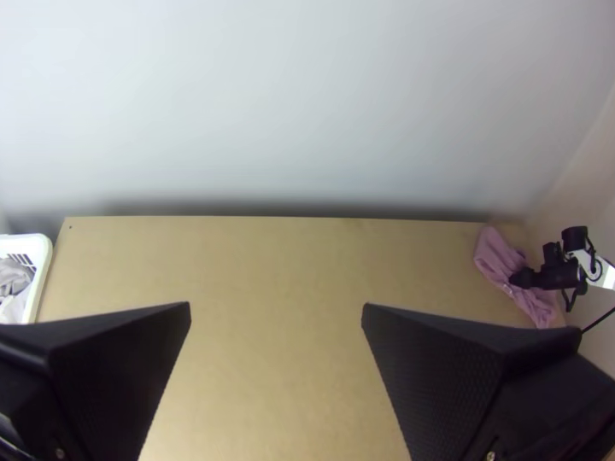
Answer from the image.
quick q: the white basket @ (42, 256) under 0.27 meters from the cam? no
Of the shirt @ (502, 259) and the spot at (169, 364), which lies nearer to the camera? the spot at (169, 364)
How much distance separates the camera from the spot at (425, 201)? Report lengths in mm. 766 millimeters
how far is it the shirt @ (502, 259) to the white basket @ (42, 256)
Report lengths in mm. 1031 millimeters
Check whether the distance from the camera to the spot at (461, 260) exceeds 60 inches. no
